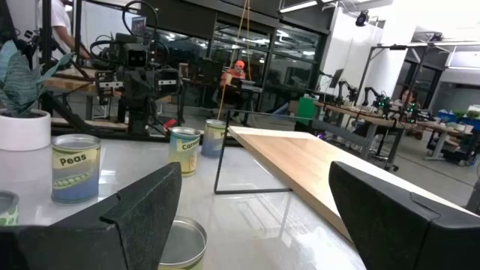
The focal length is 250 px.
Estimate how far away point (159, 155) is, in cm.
64.5
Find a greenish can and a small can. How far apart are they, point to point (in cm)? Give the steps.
Greenish can: at (185, 244), depth ≈ 21.5 cm
Small can: at (76, 146), depth ≈ 37.0 cm
Difference across the image ≈ 21.6 cm
Depth difference = 37.0 - 21.5 = 15.5 cm
Distance = √(difference across the image² + depth difference²) = √(21.6² + 15.5²) = 26.6 cm
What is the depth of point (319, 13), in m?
4.87
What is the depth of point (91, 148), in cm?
37.6
